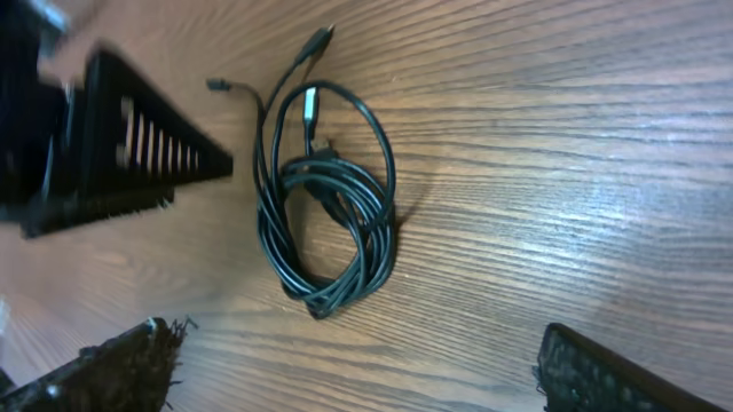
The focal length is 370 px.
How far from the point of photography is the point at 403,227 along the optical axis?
0.789 feet

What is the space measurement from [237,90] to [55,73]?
1.878 feet

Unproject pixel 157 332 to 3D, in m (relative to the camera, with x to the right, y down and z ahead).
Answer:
(-0.048, 0.030, 0.086)

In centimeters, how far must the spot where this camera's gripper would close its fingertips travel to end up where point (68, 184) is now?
12.1

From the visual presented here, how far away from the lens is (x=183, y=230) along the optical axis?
0.383 m

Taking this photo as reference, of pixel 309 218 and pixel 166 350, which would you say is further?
pixel 309 218

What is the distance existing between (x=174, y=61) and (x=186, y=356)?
0.326 metres

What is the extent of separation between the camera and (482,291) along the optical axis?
8.22 inches

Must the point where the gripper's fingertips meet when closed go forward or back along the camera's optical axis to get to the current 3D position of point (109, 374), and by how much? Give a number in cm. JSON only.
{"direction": "back", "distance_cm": 2.6}

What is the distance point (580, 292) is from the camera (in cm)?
18.2

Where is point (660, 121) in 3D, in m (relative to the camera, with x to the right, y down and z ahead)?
(0.138, -0.038, 0.171)

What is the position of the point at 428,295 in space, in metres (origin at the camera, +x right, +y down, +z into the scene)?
(0.040, 0.056, 0.226)

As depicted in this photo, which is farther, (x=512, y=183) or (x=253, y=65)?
(x=253, y=65)

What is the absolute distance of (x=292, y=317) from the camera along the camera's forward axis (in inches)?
11.29

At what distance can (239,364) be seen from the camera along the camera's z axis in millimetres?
315

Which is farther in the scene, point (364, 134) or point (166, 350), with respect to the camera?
point (364, 134)

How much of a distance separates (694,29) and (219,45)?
1.234 ft

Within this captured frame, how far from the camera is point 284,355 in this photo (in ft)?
0.943

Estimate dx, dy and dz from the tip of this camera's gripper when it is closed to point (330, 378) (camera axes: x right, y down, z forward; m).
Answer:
(-0.023, 0.088, 0.166)

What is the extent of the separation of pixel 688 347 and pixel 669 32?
0.467 feet

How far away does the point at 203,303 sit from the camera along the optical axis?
35.2 cm

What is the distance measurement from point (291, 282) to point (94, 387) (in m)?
0.203

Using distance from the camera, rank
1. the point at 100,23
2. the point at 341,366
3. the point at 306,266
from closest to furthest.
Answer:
the point at 341,366, the point at 306,266, the point at 100,23

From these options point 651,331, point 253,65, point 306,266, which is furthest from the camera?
point 253,65

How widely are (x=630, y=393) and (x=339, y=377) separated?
0.718 feet

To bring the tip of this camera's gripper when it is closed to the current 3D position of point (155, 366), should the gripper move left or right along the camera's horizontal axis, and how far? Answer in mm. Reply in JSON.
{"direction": "left", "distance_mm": 47}

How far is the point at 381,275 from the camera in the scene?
0.781 ft
